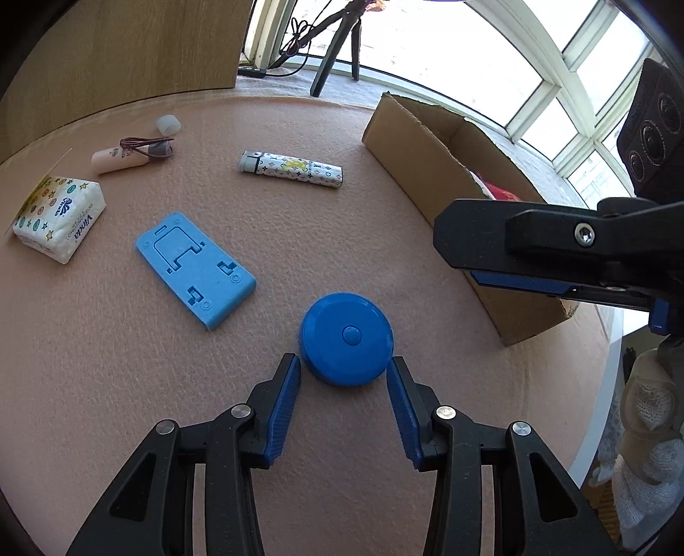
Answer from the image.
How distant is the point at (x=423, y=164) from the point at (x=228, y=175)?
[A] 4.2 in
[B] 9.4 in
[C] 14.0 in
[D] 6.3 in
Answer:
D
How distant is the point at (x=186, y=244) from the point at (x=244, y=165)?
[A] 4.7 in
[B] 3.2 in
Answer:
B
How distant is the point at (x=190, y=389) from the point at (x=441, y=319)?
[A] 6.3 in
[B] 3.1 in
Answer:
A
